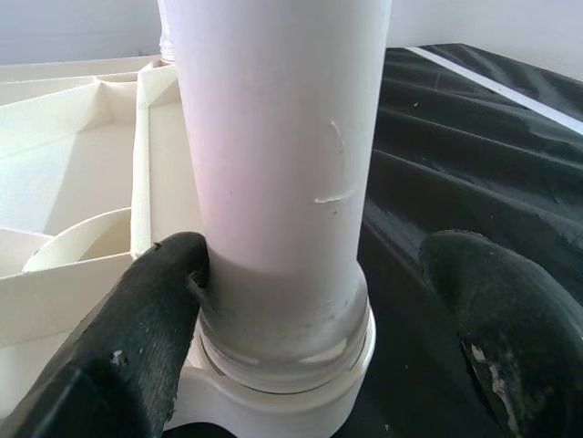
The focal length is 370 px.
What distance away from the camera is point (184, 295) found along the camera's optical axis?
0.076 metres

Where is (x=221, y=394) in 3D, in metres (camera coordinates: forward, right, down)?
(0.097, -0.018, 0.048)

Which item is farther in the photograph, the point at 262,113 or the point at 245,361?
the point at 245,361

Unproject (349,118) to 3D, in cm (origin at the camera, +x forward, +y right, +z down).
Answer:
(6.5, 1.0, -1.7)

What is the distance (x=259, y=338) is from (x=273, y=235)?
0.030m

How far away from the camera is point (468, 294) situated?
0.077 meters

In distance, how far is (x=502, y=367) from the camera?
0.217ft

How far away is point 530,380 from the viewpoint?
0.060 metres

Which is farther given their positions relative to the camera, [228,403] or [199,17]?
[228,403]

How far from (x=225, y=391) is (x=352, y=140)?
0.235ft

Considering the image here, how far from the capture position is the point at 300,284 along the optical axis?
0.262 feet

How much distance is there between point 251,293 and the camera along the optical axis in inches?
3.23

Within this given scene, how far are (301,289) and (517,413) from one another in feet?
0.146

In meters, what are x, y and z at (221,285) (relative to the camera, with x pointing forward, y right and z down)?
(0.086, -0.016, 0.017)

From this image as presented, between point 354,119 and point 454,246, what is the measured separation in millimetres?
41

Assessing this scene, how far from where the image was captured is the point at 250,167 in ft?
0.215

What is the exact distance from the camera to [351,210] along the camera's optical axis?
7.6 cm

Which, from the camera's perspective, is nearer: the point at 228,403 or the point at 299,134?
the point at 299,134

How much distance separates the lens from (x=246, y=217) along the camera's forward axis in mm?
71

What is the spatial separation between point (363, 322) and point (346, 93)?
0.064m
